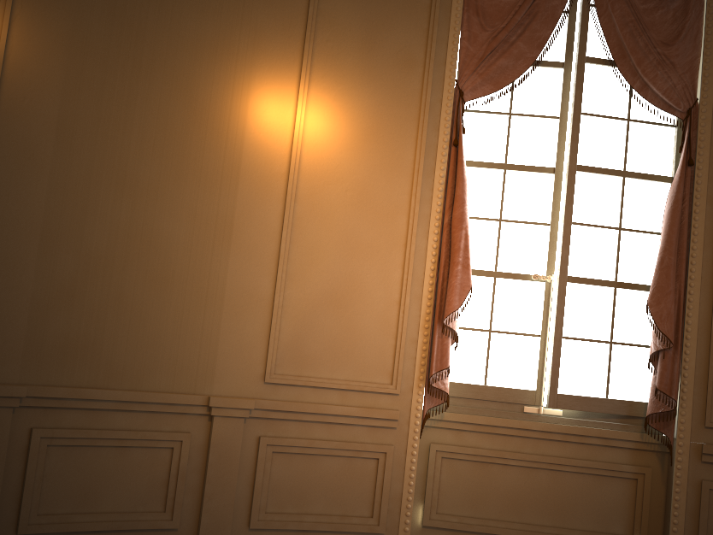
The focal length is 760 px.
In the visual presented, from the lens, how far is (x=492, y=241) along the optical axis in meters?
4.25

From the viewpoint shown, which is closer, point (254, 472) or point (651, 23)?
point (254, 472)

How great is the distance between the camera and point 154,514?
11.7 feet

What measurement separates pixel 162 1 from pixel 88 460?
2.16 metres

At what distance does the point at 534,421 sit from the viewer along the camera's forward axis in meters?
4.06

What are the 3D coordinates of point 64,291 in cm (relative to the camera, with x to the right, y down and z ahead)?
(-128, 11, 343)

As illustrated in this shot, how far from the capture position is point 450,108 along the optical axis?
161 inches

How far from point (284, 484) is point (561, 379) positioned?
5.09 feet

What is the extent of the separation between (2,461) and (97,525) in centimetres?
51

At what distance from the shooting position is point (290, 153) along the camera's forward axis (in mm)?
3922

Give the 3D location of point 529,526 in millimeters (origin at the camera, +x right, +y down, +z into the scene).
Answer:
(936, 1400, 4016)

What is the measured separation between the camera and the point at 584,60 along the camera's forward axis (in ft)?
13.7

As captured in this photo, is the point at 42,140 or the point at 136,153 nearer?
the point at 42,140

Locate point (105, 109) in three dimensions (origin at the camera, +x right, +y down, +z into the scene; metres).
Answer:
(-1.13, -0.71, 3.55)

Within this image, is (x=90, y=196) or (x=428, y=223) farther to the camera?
(x=428, y=223)

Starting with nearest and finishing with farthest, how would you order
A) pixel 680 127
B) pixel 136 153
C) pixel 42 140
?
pixel 42 140 < pixel 136 153 < pixel 680 127

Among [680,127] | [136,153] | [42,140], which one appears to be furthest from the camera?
[680,127]

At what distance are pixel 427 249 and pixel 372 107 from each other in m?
0.81

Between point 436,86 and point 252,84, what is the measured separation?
38.6 inches

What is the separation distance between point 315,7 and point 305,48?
0.76ft

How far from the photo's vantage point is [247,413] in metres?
3.70

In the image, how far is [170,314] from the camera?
3.66 m

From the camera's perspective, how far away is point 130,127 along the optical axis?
361 cm
